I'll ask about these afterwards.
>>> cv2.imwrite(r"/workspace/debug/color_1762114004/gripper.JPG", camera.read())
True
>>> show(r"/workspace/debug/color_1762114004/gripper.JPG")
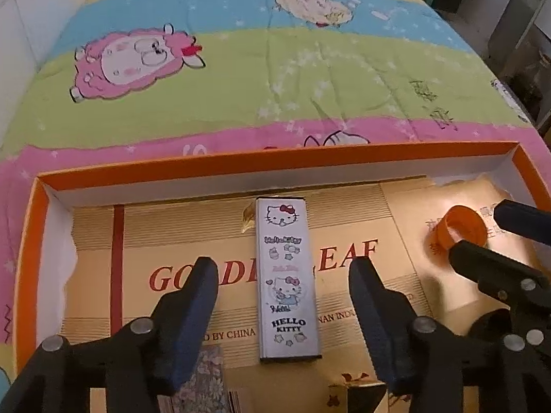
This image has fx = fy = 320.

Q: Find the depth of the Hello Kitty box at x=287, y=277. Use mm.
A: 131 mm.
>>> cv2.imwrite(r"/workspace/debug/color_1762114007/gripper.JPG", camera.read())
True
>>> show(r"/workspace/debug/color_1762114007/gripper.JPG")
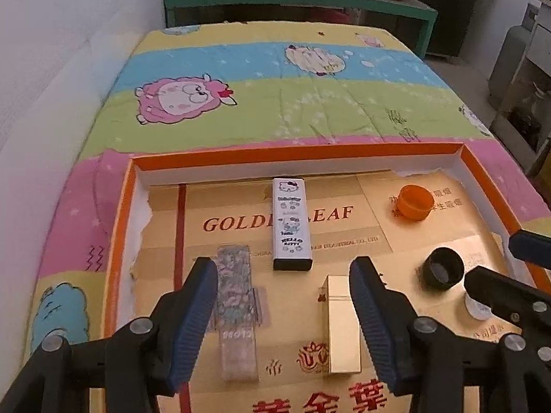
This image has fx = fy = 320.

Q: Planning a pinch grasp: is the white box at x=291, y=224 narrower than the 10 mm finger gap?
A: Nope.
